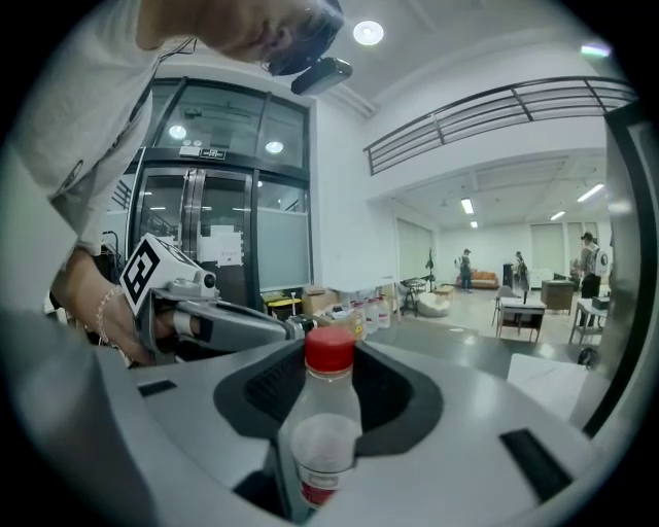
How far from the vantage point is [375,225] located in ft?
10.816

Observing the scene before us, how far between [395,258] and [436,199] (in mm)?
1940

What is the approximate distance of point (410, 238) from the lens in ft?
15.358

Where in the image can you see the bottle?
(321, 426)

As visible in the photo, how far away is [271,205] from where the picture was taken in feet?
7.494

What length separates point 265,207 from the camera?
220.3 cm

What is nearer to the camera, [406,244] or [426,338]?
[426,338]

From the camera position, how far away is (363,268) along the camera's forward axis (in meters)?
3.057

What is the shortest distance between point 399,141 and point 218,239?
3656mm

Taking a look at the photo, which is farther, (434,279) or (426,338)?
(434,279)

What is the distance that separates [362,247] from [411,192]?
1.858 m

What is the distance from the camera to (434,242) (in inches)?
236.33

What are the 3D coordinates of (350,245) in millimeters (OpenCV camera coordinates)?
(341, -342, 2823)

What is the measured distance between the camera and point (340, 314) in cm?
178.1

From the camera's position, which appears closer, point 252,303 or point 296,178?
point 252,303

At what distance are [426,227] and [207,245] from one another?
6665mm

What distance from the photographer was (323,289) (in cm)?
206.6

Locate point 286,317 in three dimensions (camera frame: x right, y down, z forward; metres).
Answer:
(-0.613, 0.725, 1.987)
